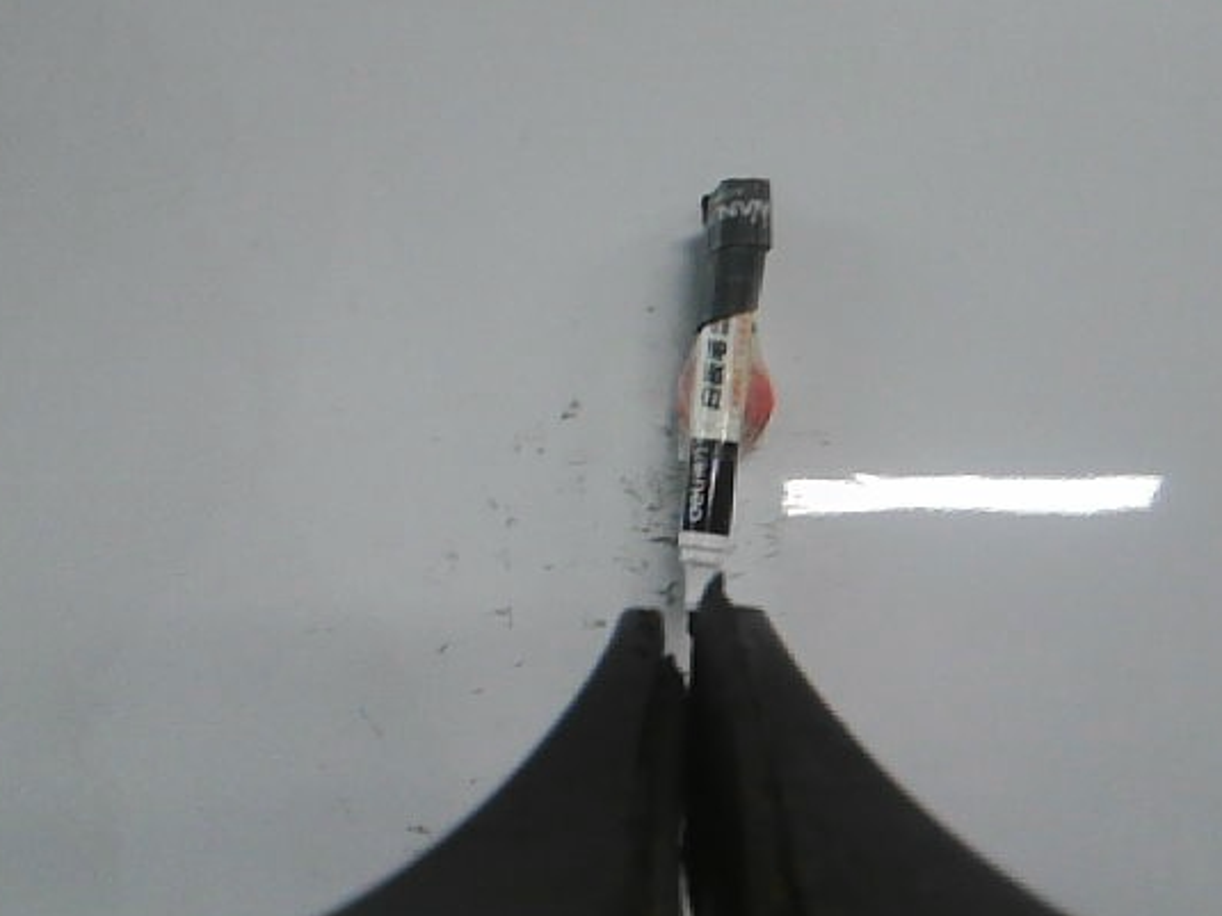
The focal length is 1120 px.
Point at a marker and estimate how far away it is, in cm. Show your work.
Location: (725, 394)
Edge pixels: (726, 181), (726, 556)
Size in the image = 556 - 181 = 375 px
Real size ≈ 11.0 cm
Distance = focal length · real size / size in the image = 1120 · 11.0 / 375 = 32.9 cm
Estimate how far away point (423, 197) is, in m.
0.359
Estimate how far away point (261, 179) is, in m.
0.360
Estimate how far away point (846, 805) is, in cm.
8.3
